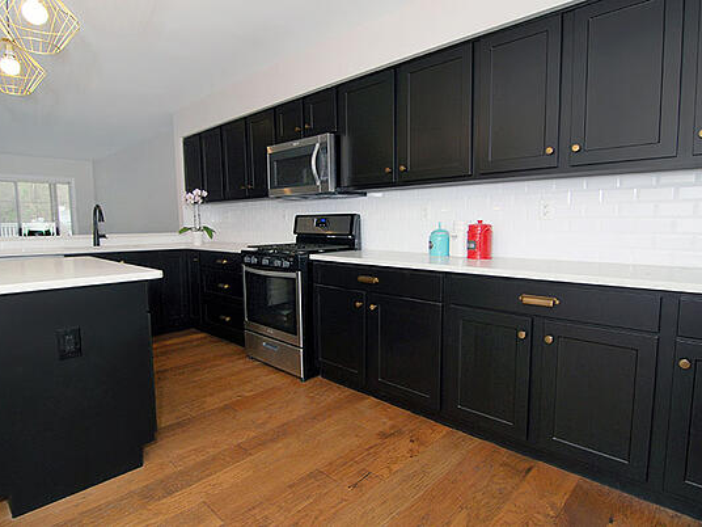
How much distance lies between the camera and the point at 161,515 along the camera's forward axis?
1578 mm

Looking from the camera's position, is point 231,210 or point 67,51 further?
point 231,210

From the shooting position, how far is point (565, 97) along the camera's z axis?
76.5 inches

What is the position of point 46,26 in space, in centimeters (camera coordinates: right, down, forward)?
(-221, -171, 295)

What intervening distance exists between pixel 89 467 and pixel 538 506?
1.88m

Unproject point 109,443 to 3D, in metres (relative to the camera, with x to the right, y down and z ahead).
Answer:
(-1.07, 0.80, 1.80)

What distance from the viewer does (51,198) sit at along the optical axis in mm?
7246

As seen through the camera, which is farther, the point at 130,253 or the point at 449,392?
the point at 130,253

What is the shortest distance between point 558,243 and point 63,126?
6.18 meters

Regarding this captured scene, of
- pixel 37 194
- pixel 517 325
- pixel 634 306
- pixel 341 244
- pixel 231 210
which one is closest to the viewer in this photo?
pixel 634 306

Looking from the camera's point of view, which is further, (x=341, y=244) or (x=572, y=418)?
(x=341, y=244)

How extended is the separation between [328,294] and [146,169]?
5.01 metres

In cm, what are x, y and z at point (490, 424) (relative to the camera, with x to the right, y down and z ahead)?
(70, 80, 202)

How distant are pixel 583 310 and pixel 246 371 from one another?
7.71 feet

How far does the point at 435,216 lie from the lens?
2840mm

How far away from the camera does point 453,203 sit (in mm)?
2738

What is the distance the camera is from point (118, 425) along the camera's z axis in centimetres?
182

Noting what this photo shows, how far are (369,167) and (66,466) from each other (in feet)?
7.56

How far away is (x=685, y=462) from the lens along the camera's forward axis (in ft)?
4.97

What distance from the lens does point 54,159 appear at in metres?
7.01

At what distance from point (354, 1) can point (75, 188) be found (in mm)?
6831

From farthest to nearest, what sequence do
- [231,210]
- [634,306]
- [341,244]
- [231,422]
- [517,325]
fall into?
[231,210]
[341,244]
[231,422]
[517,325]
[634,306]

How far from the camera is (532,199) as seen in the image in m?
2.37
